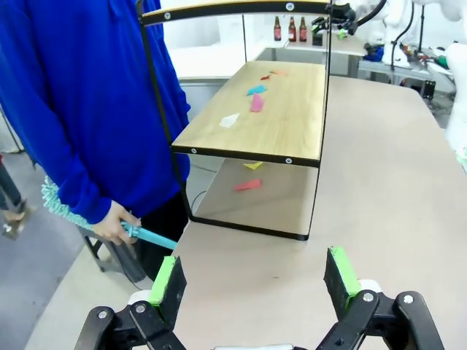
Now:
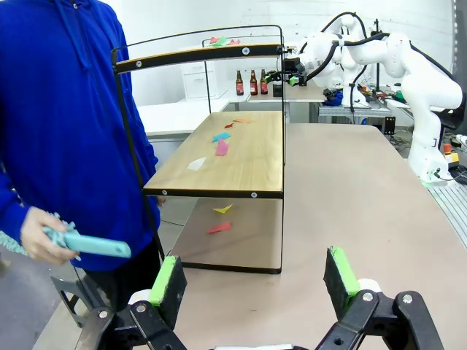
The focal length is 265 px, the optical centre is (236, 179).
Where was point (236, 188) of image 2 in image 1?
[269, 152]
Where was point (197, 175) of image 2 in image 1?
[229, 133]
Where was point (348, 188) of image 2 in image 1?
[384, 155]
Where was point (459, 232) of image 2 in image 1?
out of view
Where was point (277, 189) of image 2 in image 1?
[314, 156]
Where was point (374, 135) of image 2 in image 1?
[414, 100]
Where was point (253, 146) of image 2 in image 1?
[290, 104]
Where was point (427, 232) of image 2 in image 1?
[457, 217]
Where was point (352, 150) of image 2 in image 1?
[391, 113]
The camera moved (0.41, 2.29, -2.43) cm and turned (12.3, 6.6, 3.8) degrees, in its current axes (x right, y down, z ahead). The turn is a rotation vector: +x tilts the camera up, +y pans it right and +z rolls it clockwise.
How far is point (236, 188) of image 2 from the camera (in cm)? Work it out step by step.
In image 1: (269, 152)
Lens distortion: small
With the camera's turn undone = (269, 152) rotated by (-12.3, -6.6, -3.8) degrees = (238, 208)
Parallax in y = 208 − 188 = 20 px
Pixels from centre = 208 − 179 = 29 px
Depth = (focal length × move down − pixels from centre × move ahead) / parallax = (265 × 2.29 − 29 × (-2.43)) / 20 = (606.85 − (-70.47)) / 20 = 677.32 / 20 = 33.9 cm
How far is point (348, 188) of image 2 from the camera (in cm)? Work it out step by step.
In image 1: (384, 155)
Lens distortion: too large to triangulate
Depth by eye ≈ 61.9 cm
